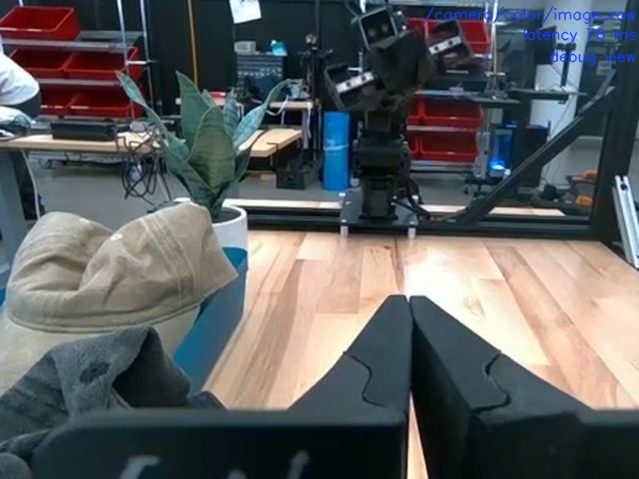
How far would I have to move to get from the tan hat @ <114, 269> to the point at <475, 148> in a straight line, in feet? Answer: 16.0
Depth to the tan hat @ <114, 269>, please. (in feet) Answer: 1.2
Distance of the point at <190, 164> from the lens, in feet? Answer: 1.8
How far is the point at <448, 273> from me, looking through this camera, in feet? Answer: 2.0
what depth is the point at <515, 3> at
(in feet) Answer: 14.7
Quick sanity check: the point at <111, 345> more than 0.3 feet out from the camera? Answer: yes
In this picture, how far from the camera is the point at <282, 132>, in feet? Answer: 8.8
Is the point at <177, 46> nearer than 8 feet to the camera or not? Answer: no
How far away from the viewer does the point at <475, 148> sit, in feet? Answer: 15.7
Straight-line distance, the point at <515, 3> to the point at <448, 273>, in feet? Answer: 16.0
